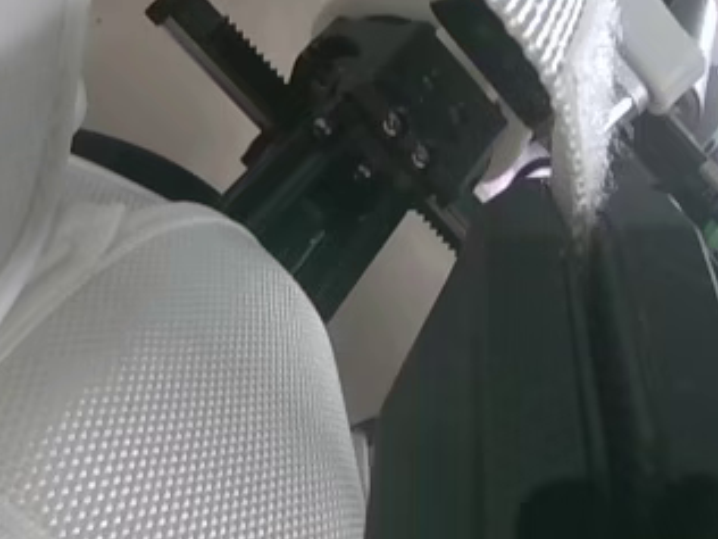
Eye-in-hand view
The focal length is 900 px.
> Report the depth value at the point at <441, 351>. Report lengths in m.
0.066m
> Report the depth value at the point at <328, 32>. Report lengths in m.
0.220m
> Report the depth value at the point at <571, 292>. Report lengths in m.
0.068m
